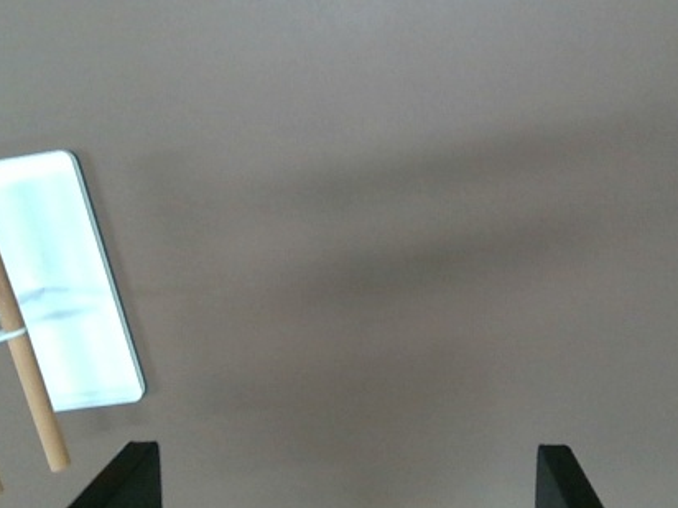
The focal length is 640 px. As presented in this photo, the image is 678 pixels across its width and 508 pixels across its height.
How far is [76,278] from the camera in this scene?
59.5cm

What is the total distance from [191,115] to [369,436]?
1.104ft

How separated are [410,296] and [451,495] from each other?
213 millimetres

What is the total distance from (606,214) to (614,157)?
0.162 ft

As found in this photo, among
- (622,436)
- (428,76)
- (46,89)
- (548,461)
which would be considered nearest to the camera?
(548,461)

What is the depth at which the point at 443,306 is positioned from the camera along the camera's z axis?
56.6cm

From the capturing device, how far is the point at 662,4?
462 millimetres

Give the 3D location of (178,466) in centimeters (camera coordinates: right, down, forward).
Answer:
(-15.7, 20.8, 65.4)

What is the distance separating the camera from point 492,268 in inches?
21.59

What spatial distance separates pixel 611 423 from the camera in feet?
1.916

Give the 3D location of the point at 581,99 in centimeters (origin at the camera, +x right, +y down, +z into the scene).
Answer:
(19.5, -12.4, 49.3)

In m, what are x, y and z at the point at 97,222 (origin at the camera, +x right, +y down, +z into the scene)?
(-0.211, -0.028, 0.579)

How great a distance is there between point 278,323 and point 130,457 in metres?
0.444

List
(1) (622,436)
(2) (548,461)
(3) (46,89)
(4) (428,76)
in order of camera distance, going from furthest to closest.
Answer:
(1) (622,436), (3) (46,89), (4) (428,76), (2) (548,461)

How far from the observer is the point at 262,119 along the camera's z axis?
1.740 ft

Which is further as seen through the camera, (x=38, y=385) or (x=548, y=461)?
(x=38, y=385)

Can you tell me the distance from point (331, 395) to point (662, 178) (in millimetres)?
351

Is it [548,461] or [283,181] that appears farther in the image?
[283,181]

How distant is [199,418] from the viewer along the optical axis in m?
0.633

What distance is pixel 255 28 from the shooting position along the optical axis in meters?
0.507

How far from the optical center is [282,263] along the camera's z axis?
57.1 centimetres

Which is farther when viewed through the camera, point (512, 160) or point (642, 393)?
point (642, 393)

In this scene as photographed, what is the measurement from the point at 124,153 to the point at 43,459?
0.330 meters
